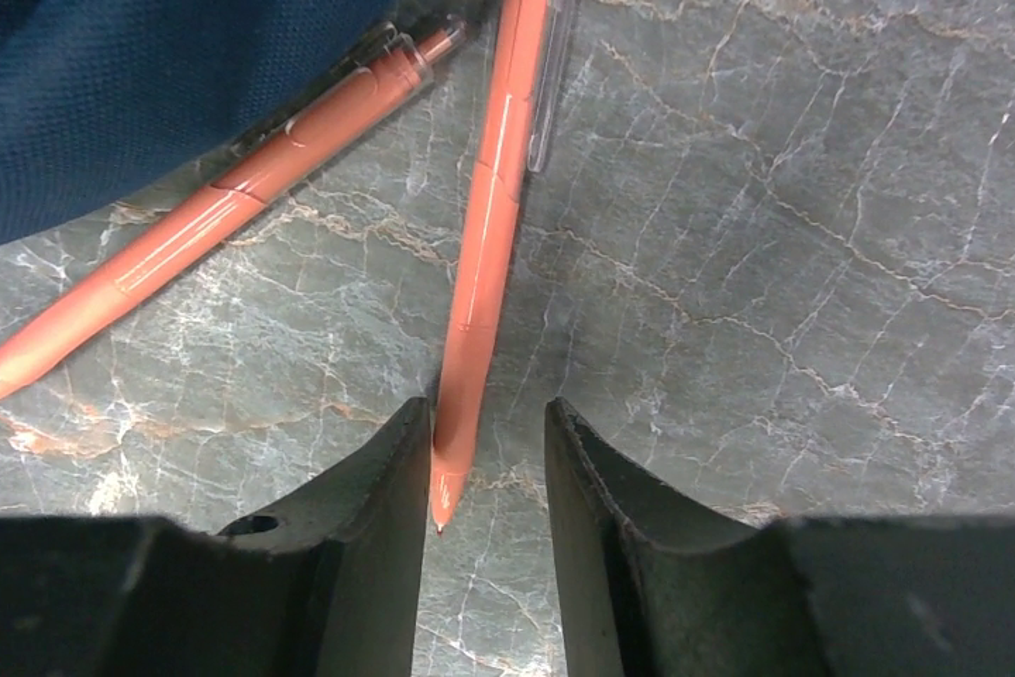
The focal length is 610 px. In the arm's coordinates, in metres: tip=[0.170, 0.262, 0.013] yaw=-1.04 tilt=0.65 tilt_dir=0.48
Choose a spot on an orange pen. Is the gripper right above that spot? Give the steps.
Orange pen: pixel (525, 81)
Spot straight below the gripper: (487, 401)
Gap right in the image ≈ 0.008 m
Gap up in the image ≈ 0.075 m
Image right, in the arm's axes = (cos(yaw), sin(yaw)) = (cos(-1.04), sin(-1.04)) = (0.506, -0.862)
Image up, in the arm's axes = (-sin(yaw), cos(yaw)) = (0.862, 0.506)
Move = gap right × image right + gap up × image up = 0.008 × (0.506, -0.862) + 0.075 × (0.862, 0.506) = (0.069, 0.031) m
New position = tip + move = (0.170, 0.262) + (0.069, 0.031) = (0.239, 0.293) m
Distance to move = √(0.069² + 0.031²) = 0.076 m
Lined up (within 0.02 m)? 0.076 ≥ 0.02, so no
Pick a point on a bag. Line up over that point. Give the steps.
Bag: pixel (68, 95)
Spot straight below the gripper: (487, 401)
Gap right in the image ≈ -0.053 m
Gap up in the image ≈ 0.064 m
Image right, in the arm's axes = (cos(yaw), sin(yaw)) = (cos(-1.04), sin(-1.04)) = (0.506, -0.862)
Image up, in the arm's axes = (-sin(yaw), cos(yaw)) = (0.862, 0.506)
Move = gap right × image right + gap up × image up = -0.053 × (0.506, -0.862) + 0.064 × (0.862, 0.506) = (0.028, 0.078) m
New position = tip + move = (0.170, 0.262) + (0.028, 0.078) = (0.198, 0.340) m
Distance to move = √(0.028² + 0.078²) = 0.083 m
Already lined up (within 0.02 m)? 0.083 ≥ 0.02, so no
